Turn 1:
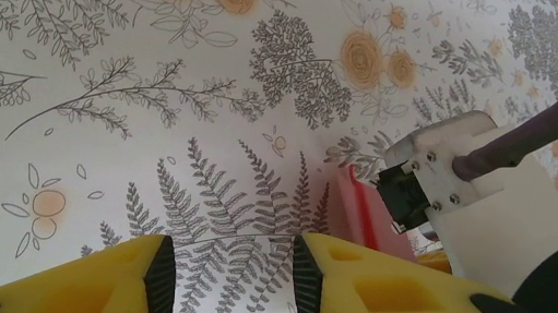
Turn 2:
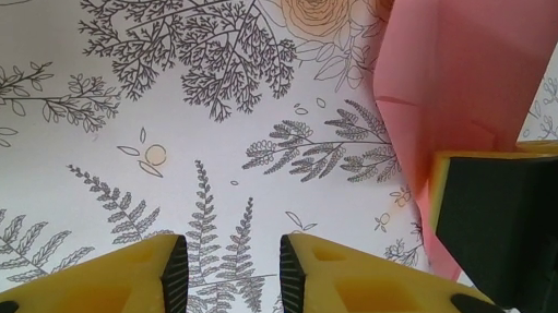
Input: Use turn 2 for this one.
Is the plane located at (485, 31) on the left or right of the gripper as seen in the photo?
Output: right
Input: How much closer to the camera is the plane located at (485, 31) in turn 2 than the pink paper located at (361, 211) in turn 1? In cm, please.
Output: 9
